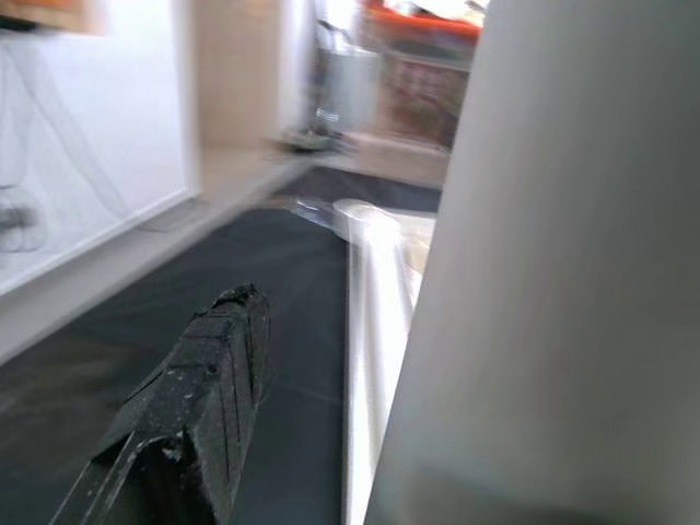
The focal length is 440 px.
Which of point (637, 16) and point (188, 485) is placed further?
point (188, 485)

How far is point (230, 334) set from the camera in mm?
80

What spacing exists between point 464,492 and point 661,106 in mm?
60

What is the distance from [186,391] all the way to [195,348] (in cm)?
1.0

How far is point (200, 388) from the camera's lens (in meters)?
0.067

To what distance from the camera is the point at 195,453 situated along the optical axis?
2.37 inches

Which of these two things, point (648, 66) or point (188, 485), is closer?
point (648, 66)

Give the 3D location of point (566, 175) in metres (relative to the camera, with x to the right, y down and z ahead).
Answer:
(0.022, -0.008, 0.044)

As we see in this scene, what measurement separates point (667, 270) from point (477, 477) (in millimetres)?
42

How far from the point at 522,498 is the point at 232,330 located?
0.055m

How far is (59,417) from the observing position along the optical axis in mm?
280

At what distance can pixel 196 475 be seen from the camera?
0.197 ft

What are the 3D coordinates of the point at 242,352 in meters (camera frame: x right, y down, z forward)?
(-0.020, 0.017, 0.080)

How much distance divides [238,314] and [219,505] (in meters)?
0.035

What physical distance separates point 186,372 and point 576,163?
0.202ft

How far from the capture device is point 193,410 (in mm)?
63

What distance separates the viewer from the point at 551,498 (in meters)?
0.063

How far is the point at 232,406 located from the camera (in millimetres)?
71

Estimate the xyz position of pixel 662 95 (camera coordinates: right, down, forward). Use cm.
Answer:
(2.8, -1.4, 3.9)

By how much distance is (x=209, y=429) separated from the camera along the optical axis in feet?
0.210

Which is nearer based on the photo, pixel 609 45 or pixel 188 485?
pixel 609 45
